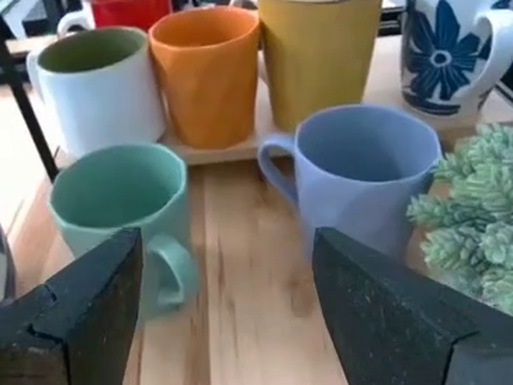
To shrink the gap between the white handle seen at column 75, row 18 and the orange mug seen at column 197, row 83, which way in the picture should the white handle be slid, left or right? right
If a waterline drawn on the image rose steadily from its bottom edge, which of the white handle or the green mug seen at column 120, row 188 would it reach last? the white handle
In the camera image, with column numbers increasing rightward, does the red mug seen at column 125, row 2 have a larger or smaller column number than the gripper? smaller
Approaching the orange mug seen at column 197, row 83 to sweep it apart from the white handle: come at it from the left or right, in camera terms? left
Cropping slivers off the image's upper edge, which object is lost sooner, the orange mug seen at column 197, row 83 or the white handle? the white handle
